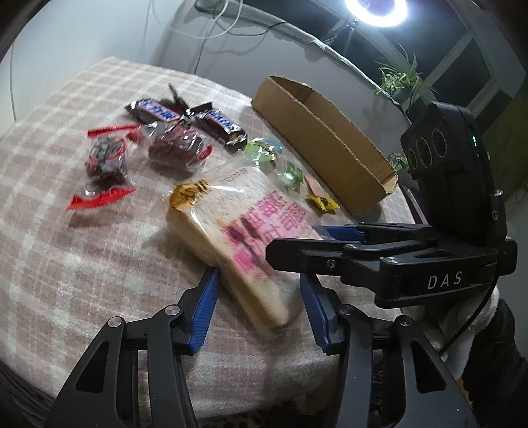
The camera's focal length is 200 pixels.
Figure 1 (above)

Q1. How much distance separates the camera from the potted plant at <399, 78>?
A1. 0.503m

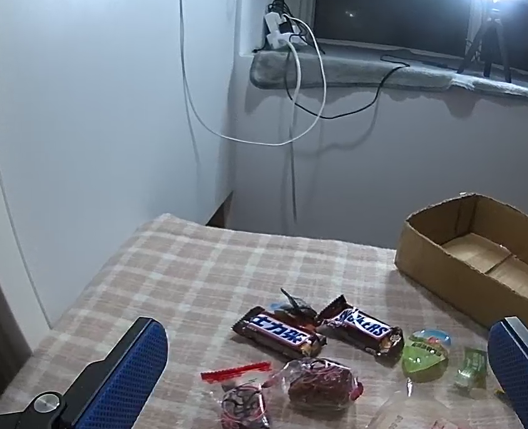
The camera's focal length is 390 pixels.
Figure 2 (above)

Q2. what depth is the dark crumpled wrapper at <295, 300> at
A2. 0.341m

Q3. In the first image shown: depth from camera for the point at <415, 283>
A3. 0.059m

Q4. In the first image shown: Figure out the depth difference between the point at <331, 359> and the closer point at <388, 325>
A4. 0.071m

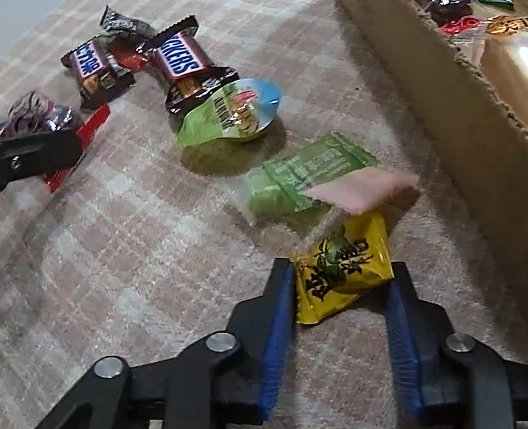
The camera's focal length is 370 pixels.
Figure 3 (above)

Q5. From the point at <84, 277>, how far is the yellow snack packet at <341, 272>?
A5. 0.106m

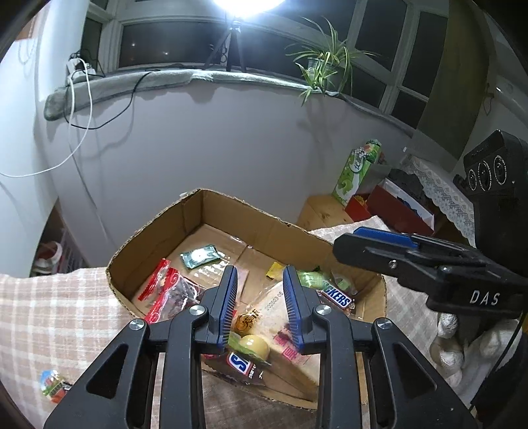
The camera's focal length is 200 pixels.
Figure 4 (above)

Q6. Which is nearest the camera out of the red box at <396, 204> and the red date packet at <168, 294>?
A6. The red date packet

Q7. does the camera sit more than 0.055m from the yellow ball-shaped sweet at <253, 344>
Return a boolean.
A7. True

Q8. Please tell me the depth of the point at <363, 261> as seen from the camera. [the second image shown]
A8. 0.438m

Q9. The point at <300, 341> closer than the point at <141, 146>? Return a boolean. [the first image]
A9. True

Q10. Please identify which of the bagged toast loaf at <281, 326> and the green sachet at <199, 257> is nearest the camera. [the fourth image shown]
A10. The bagged toast loaf

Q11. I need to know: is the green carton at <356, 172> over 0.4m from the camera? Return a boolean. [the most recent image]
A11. True

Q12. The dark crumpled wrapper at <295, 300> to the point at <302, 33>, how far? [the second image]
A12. 0.784m

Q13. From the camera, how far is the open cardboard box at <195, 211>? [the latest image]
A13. 0.258m

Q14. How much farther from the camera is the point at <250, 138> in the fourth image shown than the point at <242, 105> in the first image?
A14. 0.279m

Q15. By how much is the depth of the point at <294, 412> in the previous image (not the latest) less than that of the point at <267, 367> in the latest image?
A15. 0.055m

